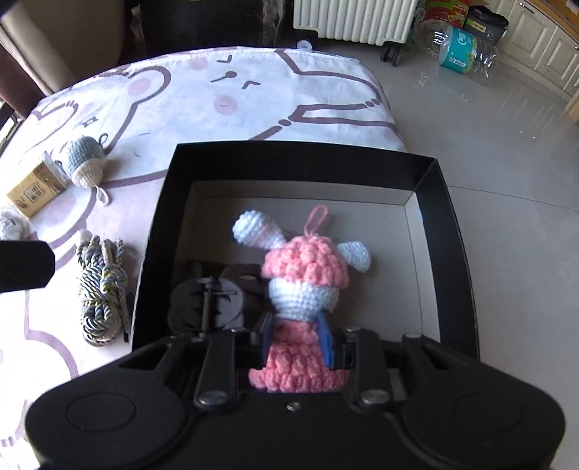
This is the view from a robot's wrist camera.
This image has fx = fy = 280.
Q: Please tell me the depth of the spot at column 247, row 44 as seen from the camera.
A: 0.649 m
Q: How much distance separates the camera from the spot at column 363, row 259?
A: 0.196 m
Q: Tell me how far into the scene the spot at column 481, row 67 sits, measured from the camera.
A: 0.666 m
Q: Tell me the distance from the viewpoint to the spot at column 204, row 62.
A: 0.362 m
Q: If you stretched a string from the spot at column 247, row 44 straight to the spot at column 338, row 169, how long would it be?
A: 0.679 m
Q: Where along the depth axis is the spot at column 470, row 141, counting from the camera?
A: 0.565 m
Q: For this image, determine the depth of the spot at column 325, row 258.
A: 0.165 m
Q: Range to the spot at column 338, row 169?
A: 0.211 m
